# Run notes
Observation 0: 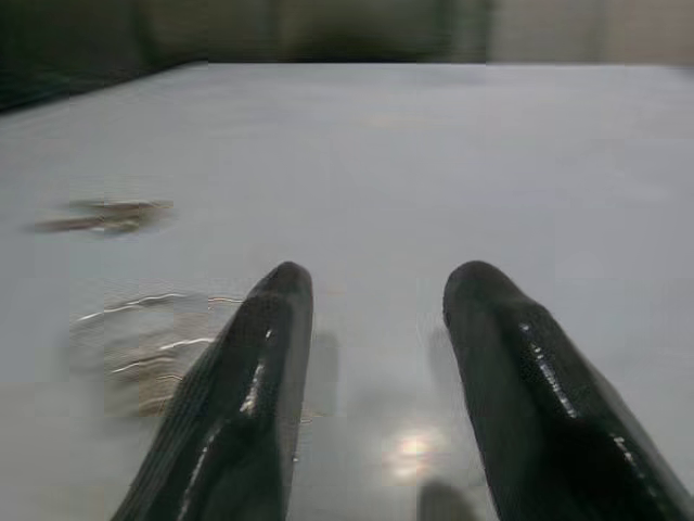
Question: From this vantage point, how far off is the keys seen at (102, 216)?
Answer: 268 millimeters.

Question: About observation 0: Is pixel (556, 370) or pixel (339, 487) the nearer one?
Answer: Pixel (556, 370).

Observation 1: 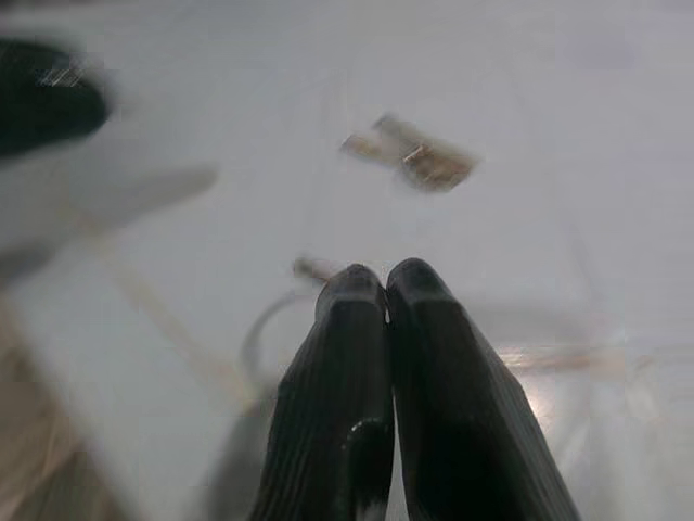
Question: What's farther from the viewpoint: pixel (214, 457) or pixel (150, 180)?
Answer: Pixel (150, 180).

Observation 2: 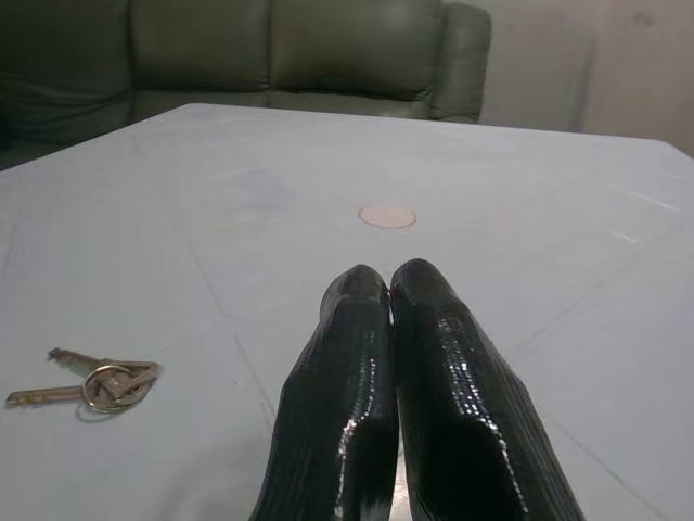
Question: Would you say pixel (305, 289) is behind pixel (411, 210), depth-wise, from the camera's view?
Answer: No.

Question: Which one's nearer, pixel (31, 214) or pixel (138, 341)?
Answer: Pixel (138, 341).

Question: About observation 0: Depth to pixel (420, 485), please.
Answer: 119 millimeters.

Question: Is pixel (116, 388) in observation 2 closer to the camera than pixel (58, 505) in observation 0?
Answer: No.

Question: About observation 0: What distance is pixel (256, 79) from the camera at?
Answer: 729 millimeters.

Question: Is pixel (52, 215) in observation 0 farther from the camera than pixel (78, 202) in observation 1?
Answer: Yes.

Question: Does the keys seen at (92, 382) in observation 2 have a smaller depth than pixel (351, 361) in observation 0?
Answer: No.

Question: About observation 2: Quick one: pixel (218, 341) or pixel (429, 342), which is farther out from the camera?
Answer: Pixel (218, 341).

